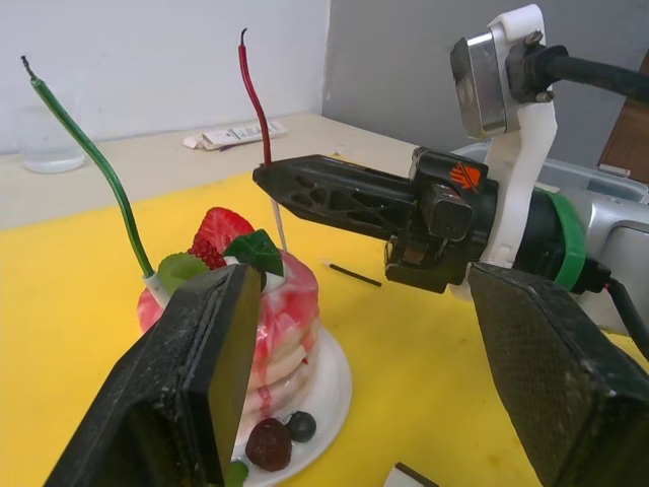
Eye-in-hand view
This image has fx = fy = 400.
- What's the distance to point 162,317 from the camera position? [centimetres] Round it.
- Close to 7 cm.
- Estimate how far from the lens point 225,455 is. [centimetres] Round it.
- 7 cm, roughly.
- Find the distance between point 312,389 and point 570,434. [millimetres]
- The distance is about 148 mm.
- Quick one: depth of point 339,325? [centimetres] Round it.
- About 26 cm from the camera.
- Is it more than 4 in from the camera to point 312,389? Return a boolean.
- True
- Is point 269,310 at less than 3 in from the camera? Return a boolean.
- False
